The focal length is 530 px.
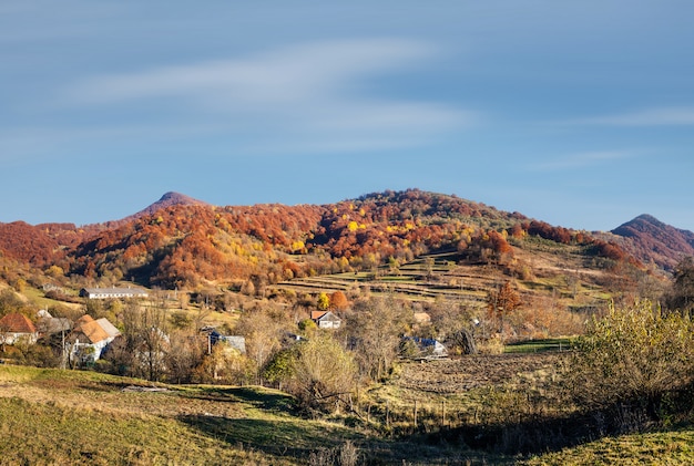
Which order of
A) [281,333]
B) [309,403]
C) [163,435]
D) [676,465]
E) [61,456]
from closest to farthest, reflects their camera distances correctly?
[676,465] < [61,456] < [163,435] < [309,403] < [281,333]

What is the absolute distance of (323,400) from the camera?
27906 millimetres

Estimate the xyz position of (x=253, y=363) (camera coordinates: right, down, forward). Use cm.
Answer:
(-921, 1286, 5244)

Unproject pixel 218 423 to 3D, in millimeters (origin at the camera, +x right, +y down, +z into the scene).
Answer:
(-5230, 7789, 21797)

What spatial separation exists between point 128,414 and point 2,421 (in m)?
4.46

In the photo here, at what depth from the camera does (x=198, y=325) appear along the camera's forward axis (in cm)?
7919

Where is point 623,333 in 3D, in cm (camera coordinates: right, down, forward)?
(961, 351, 1855)

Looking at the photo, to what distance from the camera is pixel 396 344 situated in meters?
52.7

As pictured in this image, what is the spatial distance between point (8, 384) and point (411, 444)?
68.8ft

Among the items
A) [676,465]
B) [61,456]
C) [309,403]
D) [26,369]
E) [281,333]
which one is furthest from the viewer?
[281,333]

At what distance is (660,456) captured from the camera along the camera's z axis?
13141mm

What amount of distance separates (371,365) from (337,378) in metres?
15.2

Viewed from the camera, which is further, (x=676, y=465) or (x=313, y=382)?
(x=313, y=382)

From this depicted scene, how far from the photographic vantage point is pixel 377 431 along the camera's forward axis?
80.2 ft

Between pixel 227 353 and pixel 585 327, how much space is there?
126ft

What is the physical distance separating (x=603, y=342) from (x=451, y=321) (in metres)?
54.8

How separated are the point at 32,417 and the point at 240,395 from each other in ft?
46.0

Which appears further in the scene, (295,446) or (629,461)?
(295,446)

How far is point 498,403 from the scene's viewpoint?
1033 inches

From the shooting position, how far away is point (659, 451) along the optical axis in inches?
533

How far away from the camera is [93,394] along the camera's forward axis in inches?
1070

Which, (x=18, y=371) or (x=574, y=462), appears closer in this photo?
(x=574, y=462)

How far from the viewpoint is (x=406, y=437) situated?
78.1 ft
